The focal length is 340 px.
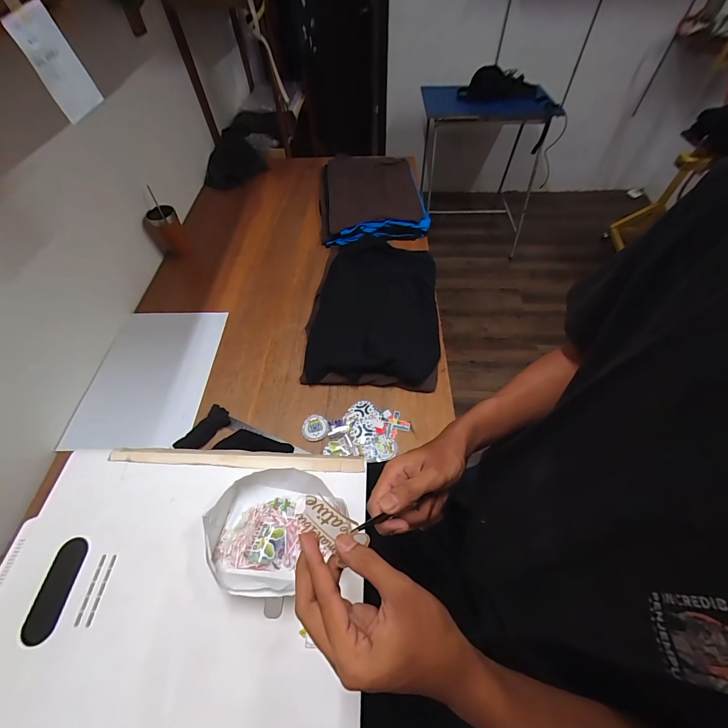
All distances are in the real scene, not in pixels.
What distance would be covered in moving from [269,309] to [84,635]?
767mm

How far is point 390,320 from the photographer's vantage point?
38.48 inches

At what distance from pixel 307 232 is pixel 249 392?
687 millimetres

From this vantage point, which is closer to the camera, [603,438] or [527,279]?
[603,438]

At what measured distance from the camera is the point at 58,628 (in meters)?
0.443

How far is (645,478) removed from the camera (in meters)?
0.316

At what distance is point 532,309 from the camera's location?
2.064 meters

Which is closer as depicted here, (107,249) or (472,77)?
(107,249)

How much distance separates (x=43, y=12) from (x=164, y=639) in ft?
2.591

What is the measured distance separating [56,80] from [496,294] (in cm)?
212.5

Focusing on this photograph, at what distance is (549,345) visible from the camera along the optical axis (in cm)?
187.9

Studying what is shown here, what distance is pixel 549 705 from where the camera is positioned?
255mm

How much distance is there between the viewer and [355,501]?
0.534m

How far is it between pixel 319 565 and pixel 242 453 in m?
0.368

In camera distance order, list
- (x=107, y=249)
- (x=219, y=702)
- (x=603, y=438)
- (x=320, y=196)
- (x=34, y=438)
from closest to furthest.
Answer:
(x=603, y=438) → (x=219, y=702) → (x=34, y=438) → (x=107, y=249) → (x=320, y=196)

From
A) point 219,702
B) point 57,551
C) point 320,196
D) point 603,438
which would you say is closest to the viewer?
point 603,438

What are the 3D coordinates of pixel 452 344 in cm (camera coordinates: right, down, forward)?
(49.6, -10.9, 189.2)

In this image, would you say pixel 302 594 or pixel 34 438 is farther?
pixel 34 438

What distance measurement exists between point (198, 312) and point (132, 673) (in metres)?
0.791

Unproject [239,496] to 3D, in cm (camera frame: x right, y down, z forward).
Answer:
(-19.5, 20.7, 53.1)

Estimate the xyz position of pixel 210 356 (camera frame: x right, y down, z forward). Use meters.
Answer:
(-0.424, -0.021, 0.936)

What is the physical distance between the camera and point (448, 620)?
0.841 feet

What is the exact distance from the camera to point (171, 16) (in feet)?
3.761
